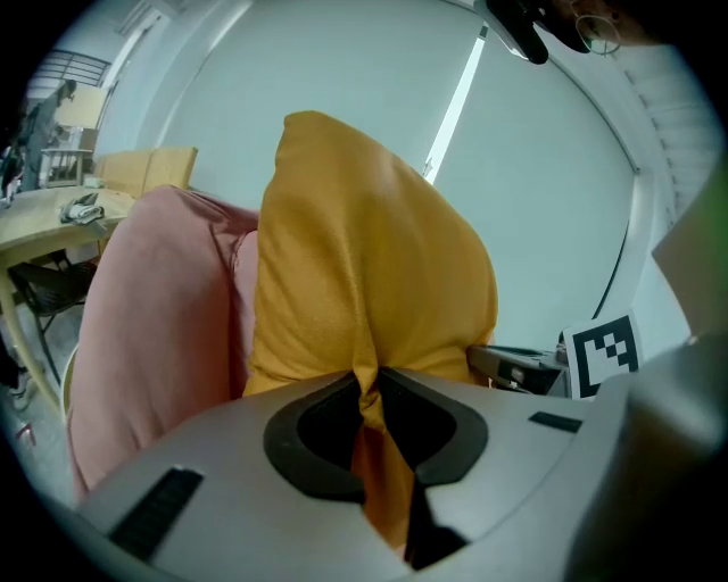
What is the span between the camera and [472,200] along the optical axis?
58.7cm

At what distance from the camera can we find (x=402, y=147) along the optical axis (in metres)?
0.563

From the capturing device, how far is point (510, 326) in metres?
0.758

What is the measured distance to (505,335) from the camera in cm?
77.7

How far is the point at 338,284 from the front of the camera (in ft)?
0.332

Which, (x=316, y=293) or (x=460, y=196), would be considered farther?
(x=460, y=196)

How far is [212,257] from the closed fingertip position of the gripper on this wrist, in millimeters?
190

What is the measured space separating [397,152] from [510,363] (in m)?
0.761

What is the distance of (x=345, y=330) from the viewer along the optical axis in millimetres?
98

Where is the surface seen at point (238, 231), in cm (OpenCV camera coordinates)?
(-15.8, -6.9, 17.5)

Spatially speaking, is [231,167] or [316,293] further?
[231,167]

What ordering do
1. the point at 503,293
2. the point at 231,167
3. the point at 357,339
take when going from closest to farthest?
1. the point at 357,339
2. the point at 231,167
3. the point at 503,293

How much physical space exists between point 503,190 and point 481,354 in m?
0.776

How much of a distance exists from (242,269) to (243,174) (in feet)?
2.074

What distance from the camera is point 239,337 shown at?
6.04 inches

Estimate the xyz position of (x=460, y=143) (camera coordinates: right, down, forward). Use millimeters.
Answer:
(372, -580, 517)

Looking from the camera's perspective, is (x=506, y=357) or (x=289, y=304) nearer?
(x=289, y=304)

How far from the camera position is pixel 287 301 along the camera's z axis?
10.2cm

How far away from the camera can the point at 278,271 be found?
0.104 meters

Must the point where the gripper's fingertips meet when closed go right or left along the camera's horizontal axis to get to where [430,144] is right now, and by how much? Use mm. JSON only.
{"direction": "right", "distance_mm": 248}

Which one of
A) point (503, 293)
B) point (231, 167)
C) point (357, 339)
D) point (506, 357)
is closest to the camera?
point (357, 339)

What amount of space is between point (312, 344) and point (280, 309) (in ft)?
0.101

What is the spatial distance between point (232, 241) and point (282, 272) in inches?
5.16

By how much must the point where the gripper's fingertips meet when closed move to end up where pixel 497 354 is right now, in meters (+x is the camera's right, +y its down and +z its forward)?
(0.131, 0.018, 0.041)

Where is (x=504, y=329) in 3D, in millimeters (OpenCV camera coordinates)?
(736, 225, 764)

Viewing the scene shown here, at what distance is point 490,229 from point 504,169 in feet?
0.916
